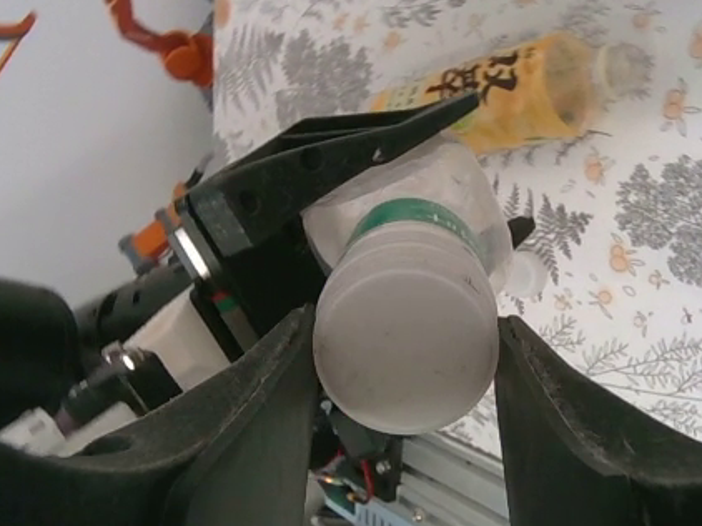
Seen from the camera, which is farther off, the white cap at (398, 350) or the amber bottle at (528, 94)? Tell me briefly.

The amber bottle is the more distant one.

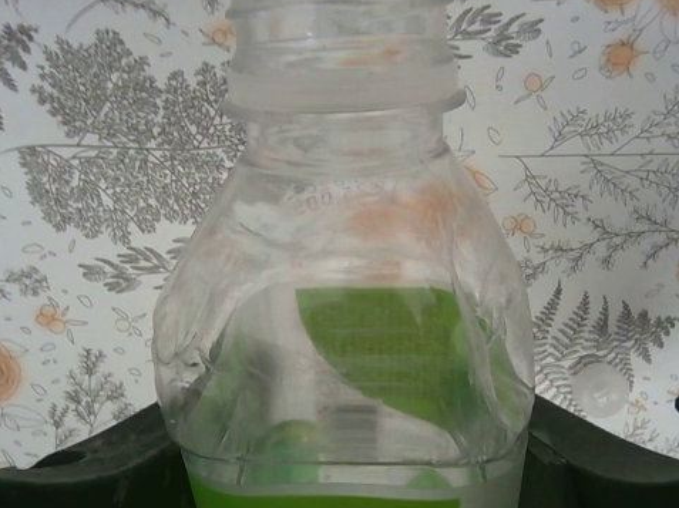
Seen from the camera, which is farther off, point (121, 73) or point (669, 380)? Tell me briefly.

Point (669, 380) is the more distant one.

